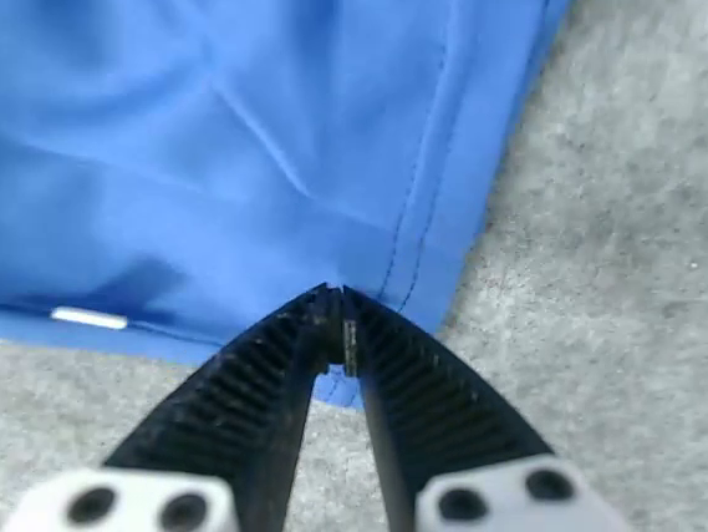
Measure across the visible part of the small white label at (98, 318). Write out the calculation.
Actual span ≈ 2.0 cm
Edge pixels: (53, 311), (128, 324)
Apparent span = √((128 - 53)² + (324 - 311)²) = 76 px
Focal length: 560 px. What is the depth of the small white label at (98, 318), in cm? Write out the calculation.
Depth = focal length × actual span / apparent span = 560 × 2.0 / 76 = 14.7 cm
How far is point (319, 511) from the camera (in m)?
0.19
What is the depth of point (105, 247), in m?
0.14
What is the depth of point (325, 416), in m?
0.17
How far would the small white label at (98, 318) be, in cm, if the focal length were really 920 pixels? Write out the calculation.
Depth = focal length × actual span / apparent span = 920 × 2.0 / 76 = 24.2 cm
